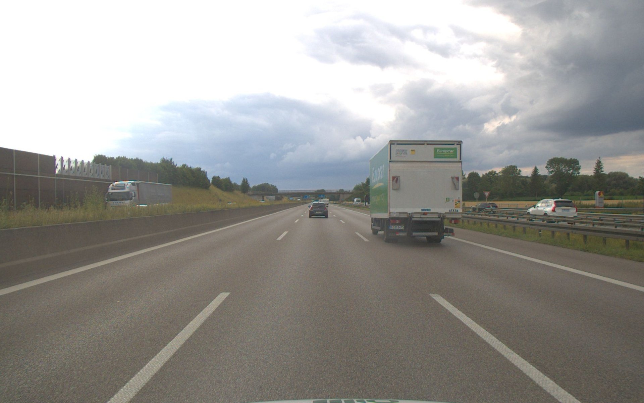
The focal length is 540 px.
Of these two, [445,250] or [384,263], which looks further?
[445,250]

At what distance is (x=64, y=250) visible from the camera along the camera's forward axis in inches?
497

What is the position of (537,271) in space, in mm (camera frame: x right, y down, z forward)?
(4670, 1542, 12056)

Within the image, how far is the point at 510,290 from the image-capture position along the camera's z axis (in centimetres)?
938

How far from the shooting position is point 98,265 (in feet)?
41.5

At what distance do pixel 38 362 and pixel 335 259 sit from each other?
952 cm

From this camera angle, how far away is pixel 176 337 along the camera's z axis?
6.12 m

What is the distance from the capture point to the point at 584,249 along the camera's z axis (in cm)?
1766

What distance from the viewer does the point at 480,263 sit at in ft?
44.5

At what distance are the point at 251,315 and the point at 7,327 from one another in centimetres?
291

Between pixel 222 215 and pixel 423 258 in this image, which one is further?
pixel 222 215

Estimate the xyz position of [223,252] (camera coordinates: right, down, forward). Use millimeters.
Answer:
(-3112, 1526, 16177)

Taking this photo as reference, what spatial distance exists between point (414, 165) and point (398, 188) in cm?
89

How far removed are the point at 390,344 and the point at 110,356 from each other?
285cm

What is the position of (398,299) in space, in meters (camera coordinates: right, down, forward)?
(1.13, 1.51, 8.53)

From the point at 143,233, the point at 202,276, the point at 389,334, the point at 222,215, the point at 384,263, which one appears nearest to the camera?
the point at 389,334

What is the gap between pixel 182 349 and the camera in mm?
5701

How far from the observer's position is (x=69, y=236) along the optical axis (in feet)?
42.6

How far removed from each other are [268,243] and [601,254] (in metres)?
10.7

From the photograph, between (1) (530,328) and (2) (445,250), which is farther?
(2) (445,250)

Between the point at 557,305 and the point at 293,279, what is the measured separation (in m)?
4.74

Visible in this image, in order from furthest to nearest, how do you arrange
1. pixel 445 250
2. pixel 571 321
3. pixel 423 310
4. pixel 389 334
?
pixel 445 250
pixel 423 310
pixel 571 321
pixel 389 334

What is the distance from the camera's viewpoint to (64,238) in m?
12.7
